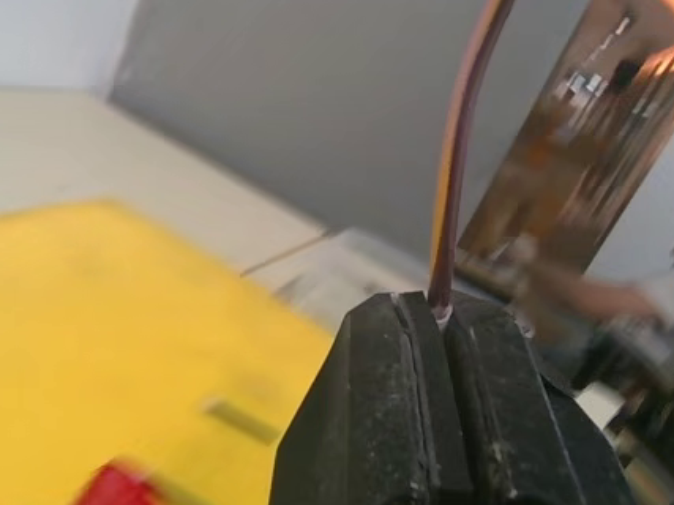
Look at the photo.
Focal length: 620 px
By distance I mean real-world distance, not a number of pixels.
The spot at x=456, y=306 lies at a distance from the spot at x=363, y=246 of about 0.572 m.
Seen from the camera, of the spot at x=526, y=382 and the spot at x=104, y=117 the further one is the spot at x=104, y=117.
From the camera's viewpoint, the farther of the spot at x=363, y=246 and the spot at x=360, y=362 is the spot at x=363, y=246.
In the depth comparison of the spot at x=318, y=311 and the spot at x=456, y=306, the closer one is the spot at x=456, y=306.
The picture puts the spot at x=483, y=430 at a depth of 0.061 m.
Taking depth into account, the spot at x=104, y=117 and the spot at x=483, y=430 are 0.825 m apart.
